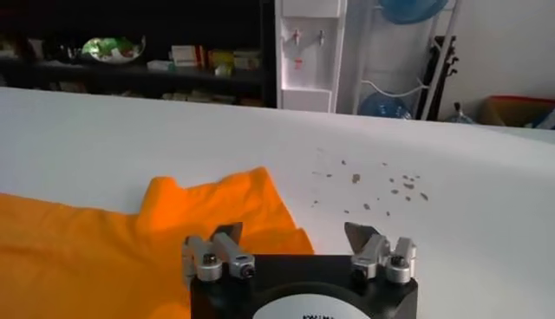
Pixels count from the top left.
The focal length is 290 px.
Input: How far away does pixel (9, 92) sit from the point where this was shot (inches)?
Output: 21.1in from the camera.
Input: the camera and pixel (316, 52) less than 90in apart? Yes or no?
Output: Yes
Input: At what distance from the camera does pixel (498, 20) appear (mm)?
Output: About 1379mm.
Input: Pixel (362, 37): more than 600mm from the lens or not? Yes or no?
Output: Yes
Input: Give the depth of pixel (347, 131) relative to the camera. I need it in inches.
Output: I'd estimate 15.9in.
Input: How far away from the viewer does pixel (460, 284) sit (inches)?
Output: The depth is 8.6in.
